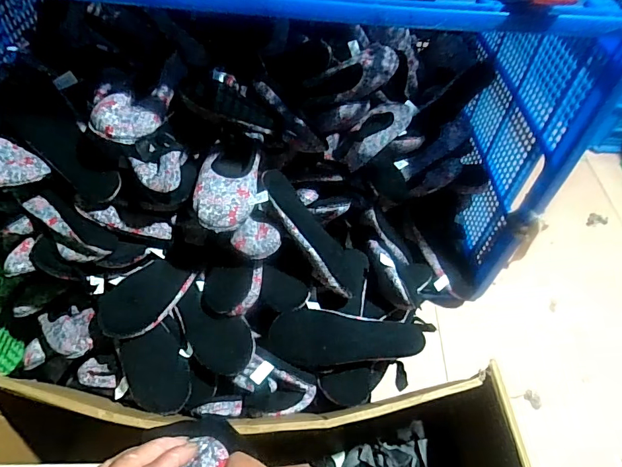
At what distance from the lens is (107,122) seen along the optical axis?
1.979ft

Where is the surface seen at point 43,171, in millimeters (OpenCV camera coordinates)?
(-413, -95, 653)

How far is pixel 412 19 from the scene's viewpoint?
0.53m

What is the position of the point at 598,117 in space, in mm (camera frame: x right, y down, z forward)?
(442, -178, 651)

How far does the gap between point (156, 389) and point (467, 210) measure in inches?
31.25

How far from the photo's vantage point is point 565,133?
71.9 cm

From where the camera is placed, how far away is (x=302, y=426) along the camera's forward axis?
0.56 m

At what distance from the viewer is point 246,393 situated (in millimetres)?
678

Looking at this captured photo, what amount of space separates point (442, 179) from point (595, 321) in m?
0.54

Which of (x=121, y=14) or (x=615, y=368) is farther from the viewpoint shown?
(x=615, y=368)

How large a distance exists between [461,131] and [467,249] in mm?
284

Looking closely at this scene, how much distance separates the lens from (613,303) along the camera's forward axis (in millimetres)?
1107

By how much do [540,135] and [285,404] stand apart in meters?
0.66

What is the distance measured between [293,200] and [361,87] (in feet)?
1.12

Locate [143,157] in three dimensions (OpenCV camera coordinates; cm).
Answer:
(-25.1, -11.4, 63.2)

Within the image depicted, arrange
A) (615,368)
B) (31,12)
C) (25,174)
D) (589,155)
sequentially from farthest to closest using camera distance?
(589,155) > (615,368) > (31,12) > (25,174)

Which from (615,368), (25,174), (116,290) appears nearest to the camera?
(25,174)

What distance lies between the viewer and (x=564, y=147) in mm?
720

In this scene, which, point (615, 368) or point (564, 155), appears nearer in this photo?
point (564, 155)

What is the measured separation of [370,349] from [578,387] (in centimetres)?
54.8

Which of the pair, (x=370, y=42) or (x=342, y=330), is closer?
(x=342, y=330)

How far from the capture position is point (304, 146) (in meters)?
0.73

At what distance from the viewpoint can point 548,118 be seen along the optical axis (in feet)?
2.52
